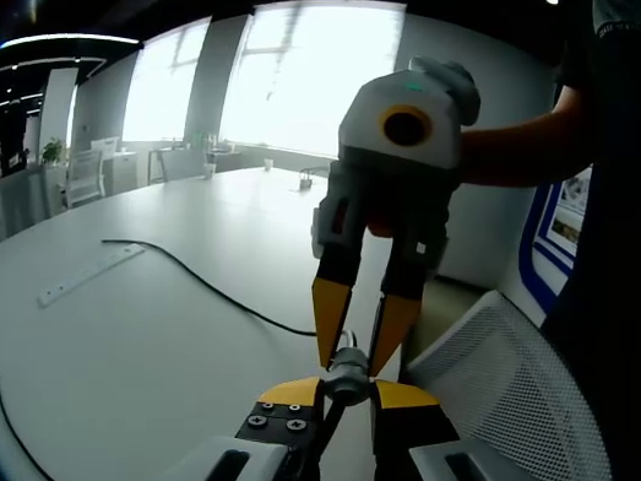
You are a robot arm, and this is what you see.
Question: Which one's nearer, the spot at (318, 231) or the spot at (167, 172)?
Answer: The spot at (318, 231).

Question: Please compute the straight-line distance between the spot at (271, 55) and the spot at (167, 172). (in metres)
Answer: 2.11 m.

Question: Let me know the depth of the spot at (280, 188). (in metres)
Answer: 1.36 m.

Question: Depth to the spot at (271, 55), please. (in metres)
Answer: 2.41 m.

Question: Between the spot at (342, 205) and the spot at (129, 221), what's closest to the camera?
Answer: The spot at (342, 205).

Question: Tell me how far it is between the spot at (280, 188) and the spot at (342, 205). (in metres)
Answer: 1.24 m.

